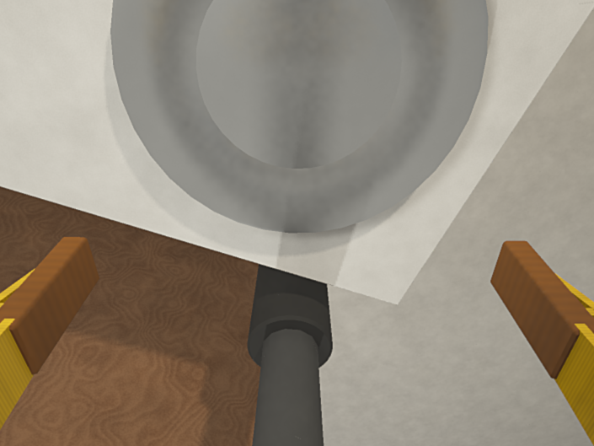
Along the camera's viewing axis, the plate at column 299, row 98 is 305 mm out.
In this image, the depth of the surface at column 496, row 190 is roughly 1077 mm.
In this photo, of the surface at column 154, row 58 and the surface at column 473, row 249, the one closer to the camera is the surface at column 154, row 58.
